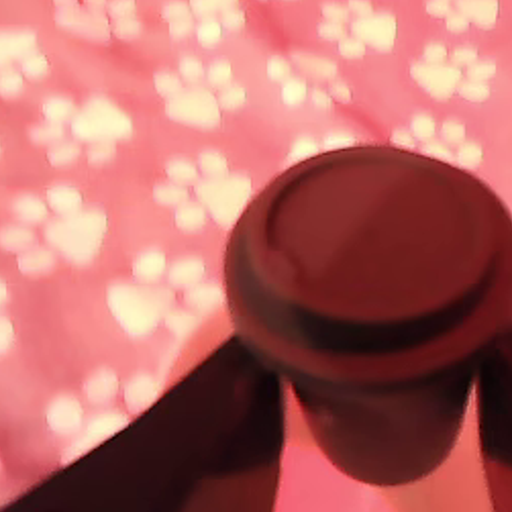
> If each half of the frame held a separate inventory, which half's inventory, right or left, would be missing the small dark tapered coffee capsule located at [370, 264]?
Left
> In standard image coordinates, is the x value of the small dark tapered coffee capsule located at [370, 264] greater than half the image width?
Yes
